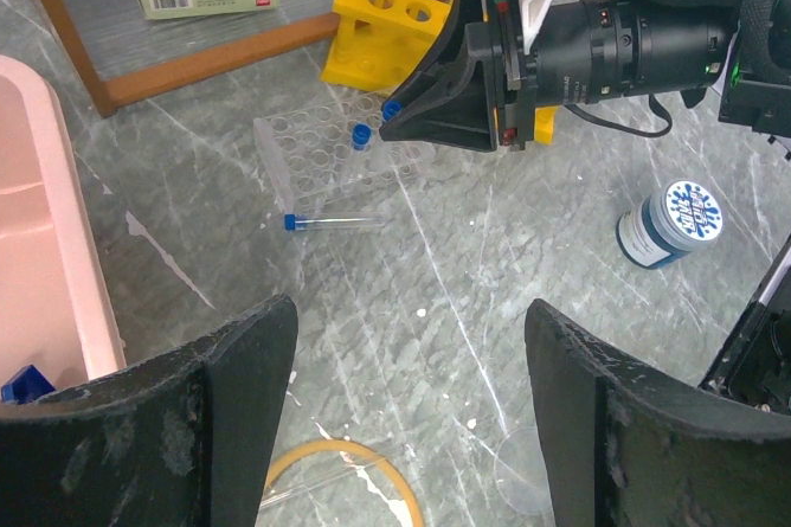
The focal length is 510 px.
Check the distance from my fingertips to the pink bin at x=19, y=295. Tell me briefly.
My estimate: 33.4 centimetres.
Looking at the image, how far left or right of the fingertips is the blue cap at x=392, y=107? Tell me briefly.
Around 2.2 centimetres left.
In the direction the gripper is pointing, how far off is the blue cap at x=392, y=107? Tell me briefly.
21.3 centimetres ahead.
